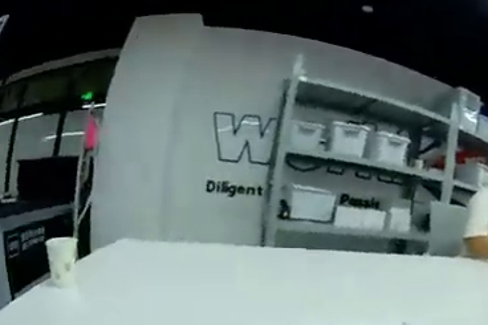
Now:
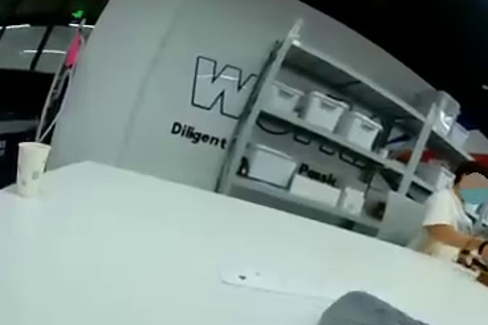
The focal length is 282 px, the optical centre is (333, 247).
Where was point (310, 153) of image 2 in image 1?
[347, 181]
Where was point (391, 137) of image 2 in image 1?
[423, 146]
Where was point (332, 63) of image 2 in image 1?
[342, 88]
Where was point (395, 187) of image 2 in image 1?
[439, 195]
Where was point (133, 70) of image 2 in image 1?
[154, 140]
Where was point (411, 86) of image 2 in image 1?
[428, 91]
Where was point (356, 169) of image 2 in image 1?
[395, 186]
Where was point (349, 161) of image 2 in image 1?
[387, 180]
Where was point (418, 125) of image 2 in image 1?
[444, 128]
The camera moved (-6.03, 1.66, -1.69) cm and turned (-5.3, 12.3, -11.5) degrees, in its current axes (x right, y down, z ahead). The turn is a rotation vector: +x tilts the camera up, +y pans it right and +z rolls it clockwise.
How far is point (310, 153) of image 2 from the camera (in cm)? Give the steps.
In image 1: (347, 181)
Lens distortion: small
Without the rotation = (347, 181) rotated by (5.3, -12.3, 11.5) degrees = (302, 150)
Disparity in x = 302 - 310 = -8 px, too small to triangulate
Estimated depth: about 269.8 cm
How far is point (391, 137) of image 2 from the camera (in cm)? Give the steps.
In image 1: (423, 146)
Lens distortion: too large to triangulate
Estimated depth: about 304.6 cm
